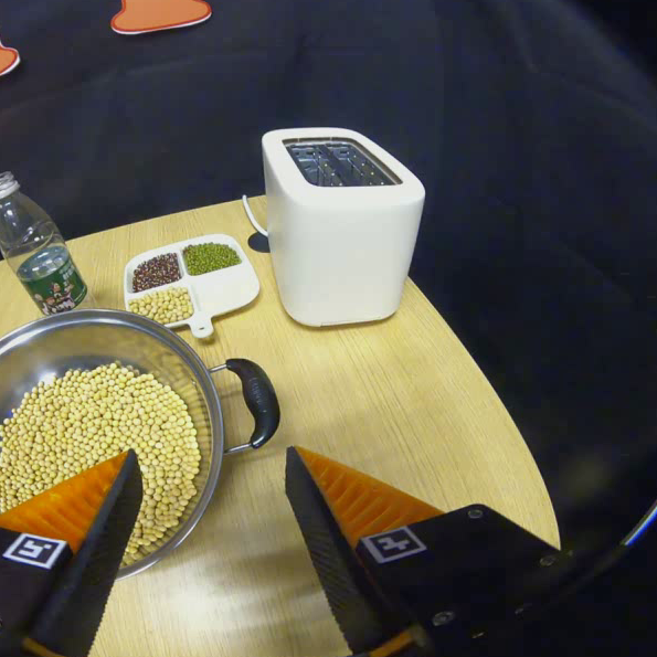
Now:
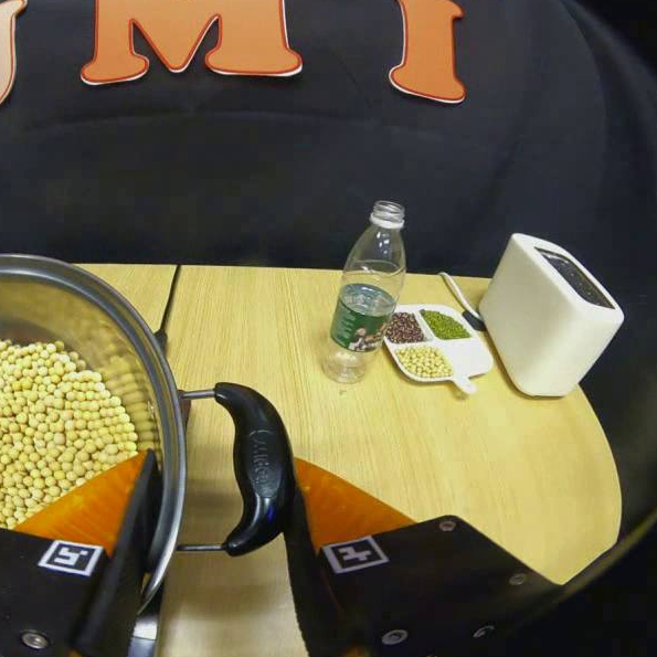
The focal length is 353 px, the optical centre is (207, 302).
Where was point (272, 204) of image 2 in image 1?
[49, 184]
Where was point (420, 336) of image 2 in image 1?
[174, 277]
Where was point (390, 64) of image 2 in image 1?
[110, 16]
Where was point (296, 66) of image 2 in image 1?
[14, 59]
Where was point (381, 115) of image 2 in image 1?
[117, 64]
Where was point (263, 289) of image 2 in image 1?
hidden
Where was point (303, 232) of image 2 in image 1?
[89, 199]
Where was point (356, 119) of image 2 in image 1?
[90, 79]
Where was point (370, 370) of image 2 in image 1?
hidden
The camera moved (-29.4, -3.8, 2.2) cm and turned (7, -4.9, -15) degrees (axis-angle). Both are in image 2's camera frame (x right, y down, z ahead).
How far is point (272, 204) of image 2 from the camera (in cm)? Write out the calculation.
Match in image 1: (49, 184)
Lens distortion: too large to triangulate
Depth ≈ 60.7 cm
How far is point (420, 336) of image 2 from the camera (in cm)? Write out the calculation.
Match in image 1: (174, 277)
Lens distortion: too large to triangulate
Depth ≈ 41.5 cm
